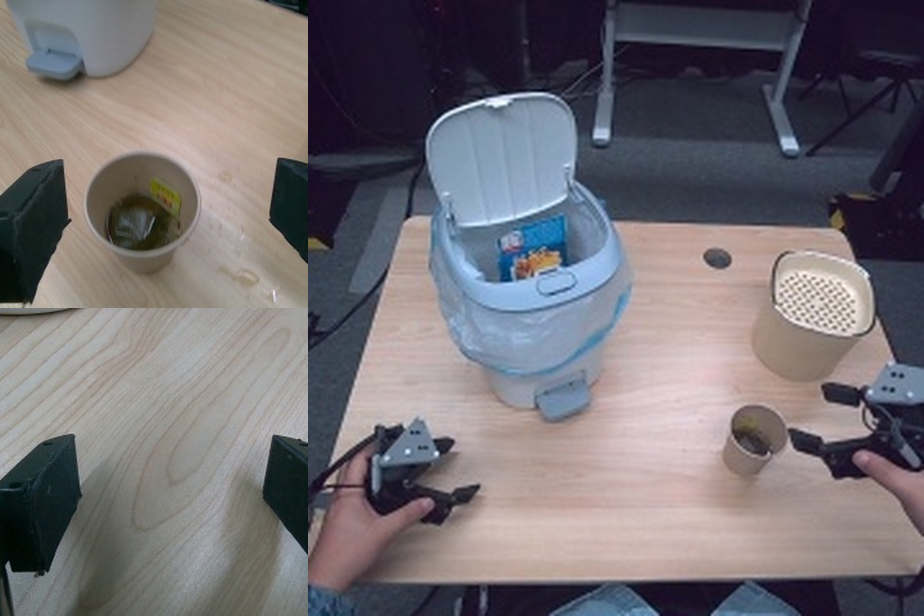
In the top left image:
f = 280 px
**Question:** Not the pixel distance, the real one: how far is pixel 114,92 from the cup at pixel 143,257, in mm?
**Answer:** Roughly 246 millimeters.

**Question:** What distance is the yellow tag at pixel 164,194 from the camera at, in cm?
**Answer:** Roughly 21.5 centimeters.

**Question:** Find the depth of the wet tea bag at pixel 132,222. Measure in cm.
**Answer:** Roughly 21.2 centimeters.

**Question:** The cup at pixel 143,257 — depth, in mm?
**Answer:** Roughly 152 millimeters.

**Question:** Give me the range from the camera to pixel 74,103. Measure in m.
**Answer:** Roughly 0.341 meters.

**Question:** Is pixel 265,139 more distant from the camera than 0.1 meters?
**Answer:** Yes.

